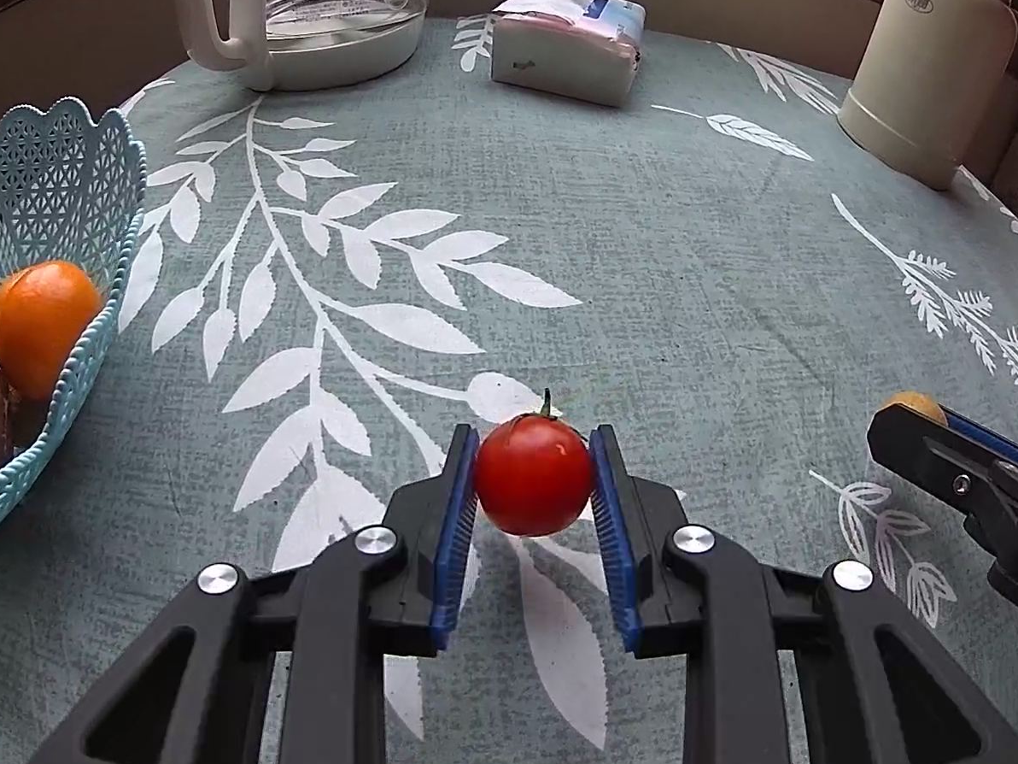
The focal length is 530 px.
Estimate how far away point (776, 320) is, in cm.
20.2
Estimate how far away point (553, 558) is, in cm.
13.0
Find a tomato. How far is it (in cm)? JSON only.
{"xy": [533, 469], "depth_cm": 10.6}
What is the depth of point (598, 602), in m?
0.12
